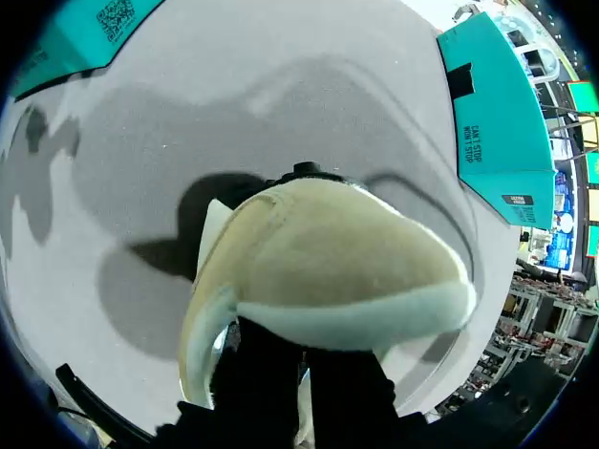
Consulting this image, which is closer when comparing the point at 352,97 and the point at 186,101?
the point at 186,101

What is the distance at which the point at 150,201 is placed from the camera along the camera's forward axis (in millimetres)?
107

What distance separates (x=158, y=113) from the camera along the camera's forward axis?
10.0 cm

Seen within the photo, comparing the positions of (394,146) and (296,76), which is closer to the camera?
(296,76)

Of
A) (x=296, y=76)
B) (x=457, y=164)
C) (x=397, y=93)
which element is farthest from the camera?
(x=457, y=164)

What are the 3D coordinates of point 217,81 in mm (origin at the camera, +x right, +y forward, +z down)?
(-60, 110, -102)

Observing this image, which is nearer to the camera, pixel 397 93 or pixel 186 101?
pixel 186 101

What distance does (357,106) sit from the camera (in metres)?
0.144

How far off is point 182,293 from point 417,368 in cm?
32.9

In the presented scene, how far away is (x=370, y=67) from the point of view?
0.476 feet

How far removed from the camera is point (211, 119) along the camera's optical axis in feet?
0.372

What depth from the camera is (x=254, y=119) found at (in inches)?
4.81

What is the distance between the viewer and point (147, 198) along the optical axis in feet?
0.347

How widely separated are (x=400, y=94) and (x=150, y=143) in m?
0.227

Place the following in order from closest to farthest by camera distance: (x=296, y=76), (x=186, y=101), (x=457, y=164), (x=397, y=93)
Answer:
1. (x=186, y=101)
2. (x=296, y=76)
3. (x=397, y=93)
4. (x=457, y=164)

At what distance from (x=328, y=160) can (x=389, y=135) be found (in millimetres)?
69

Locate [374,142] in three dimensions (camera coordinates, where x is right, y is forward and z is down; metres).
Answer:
(0.063, 0.151, -0.068)

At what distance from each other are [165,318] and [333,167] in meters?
0.169

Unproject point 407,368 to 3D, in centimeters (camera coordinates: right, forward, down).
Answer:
(15.2, 20.5, 20.8)

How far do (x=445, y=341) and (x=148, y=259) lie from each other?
1.341 feet

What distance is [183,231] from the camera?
0.116 m

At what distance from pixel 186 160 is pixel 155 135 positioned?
3.3cm

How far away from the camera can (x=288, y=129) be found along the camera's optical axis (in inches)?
5.10
